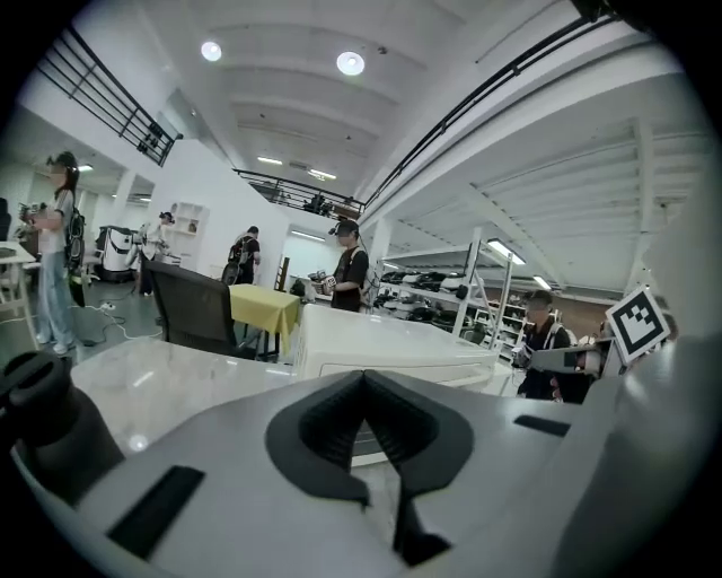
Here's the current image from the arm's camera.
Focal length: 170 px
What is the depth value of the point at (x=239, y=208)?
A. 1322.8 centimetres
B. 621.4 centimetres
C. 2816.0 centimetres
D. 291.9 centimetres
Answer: D
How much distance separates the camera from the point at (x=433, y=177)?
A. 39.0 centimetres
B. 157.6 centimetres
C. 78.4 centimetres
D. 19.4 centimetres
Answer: B
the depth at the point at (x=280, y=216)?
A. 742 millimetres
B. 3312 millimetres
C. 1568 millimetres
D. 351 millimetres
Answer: B
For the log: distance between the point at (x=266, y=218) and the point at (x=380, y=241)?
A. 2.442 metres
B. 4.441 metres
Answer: A
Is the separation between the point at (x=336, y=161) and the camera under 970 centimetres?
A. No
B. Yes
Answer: B
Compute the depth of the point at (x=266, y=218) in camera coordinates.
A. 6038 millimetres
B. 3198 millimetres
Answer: B
